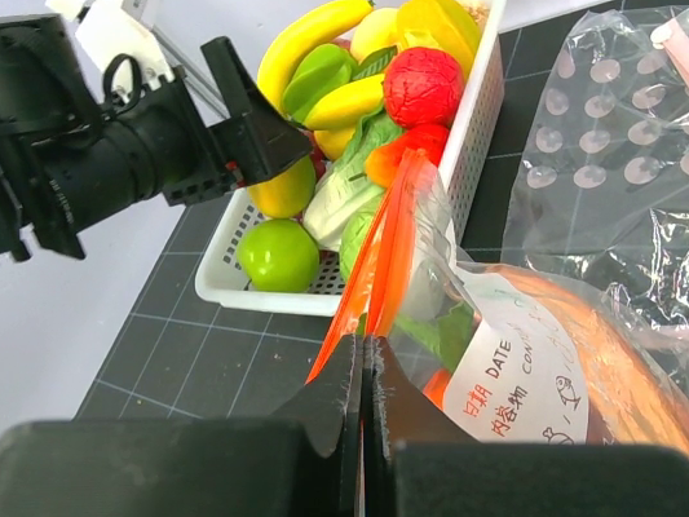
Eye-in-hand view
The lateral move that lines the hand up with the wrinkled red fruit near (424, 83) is four centimetres right.
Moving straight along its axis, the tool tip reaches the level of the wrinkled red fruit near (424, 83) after thirty centimetres.
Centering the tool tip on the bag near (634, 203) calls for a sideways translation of twenty-one centimetres right.
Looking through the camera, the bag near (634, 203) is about thirty-nine centimetres away.
